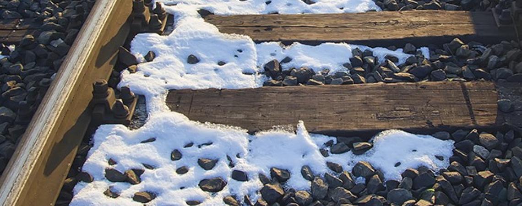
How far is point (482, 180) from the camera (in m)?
3.244
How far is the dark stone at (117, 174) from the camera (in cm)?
338.1
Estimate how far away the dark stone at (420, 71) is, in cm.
405.5
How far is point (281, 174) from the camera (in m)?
3.383
